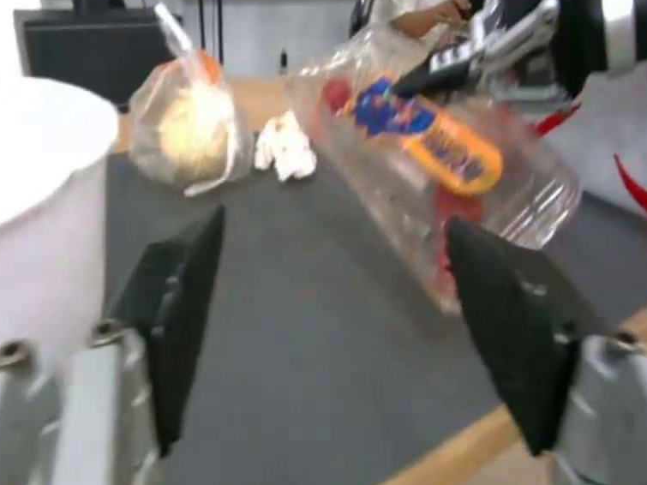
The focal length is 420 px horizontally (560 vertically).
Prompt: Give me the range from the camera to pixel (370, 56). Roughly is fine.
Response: 331 mm

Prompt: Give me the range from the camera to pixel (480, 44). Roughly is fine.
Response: 259 mm

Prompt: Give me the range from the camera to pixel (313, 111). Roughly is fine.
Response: 325 mm

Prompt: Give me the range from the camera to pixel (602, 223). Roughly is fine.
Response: 396 mm

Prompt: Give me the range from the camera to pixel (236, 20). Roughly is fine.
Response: 3005 mm

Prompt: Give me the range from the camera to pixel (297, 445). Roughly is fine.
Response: 197 mm

